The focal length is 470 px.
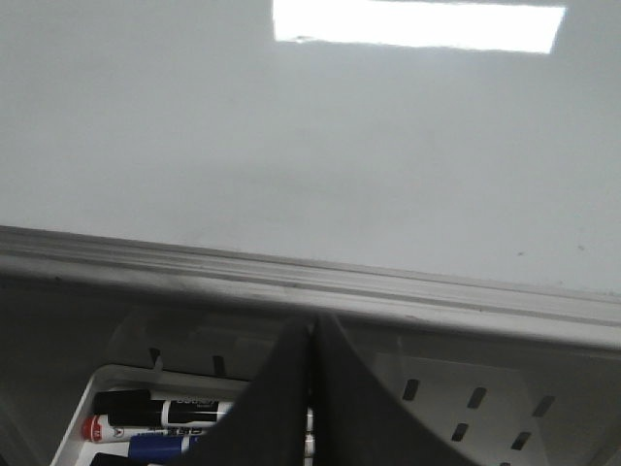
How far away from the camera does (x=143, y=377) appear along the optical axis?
1.014 feet

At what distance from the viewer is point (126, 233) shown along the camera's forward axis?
20.2 cm

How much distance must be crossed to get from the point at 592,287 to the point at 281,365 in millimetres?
159

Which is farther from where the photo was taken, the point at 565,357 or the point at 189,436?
the point at 189,436

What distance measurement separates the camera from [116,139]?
205mm

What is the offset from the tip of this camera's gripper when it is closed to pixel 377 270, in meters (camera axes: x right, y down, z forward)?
(0.026, -0.012, 0.079)

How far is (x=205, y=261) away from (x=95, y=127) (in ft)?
0.248

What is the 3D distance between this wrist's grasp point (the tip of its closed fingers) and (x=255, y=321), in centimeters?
8.8

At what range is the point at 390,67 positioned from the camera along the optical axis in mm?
211

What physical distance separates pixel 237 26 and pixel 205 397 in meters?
0.225

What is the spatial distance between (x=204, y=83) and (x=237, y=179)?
0.045 m

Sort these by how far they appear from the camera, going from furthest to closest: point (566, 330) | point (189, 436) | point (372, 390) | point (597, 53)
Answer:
point (189, 436)
point (597, 53)
point (566, 330)
point (372, 390)

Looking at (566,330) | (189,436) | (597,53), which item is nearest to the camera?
(566,330)

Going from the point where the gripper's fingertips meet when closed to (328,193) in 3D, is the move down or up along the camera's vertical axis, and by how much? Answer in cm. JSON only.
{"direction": "up", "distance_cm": 4.4}

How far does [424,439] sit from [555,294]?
0.152 metres

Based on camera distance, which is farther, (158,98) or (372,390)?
(158,98)

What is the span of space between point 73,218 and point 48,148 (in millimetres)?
32

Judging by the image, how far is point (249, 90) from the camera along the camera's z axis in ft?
0.681

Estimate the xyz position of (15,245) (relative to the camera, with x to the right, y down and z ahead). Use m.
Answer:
(-0.125, 0.009, 0.200)

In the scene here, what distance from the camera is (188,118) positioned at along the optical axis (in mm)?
206

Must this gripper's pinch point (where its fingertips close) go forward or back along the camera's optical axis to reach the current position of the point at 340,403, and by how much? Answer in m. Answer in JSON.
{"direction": "back", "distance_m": 0.041}

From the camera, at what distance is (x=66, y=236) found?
0.203 m

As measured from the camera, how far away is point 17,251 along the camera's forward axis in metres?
0.198

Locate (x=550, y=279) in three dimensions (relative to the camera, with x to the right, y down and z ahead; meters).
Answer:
(0.097, 0.023, 0.196)

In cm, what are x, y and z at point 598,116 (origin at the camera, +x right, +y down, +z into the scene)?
(12.1, -4.5, 20.5)

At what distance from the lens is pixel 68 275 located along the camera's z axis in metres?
0.192

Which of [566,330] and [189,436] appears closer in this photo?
[566,330]
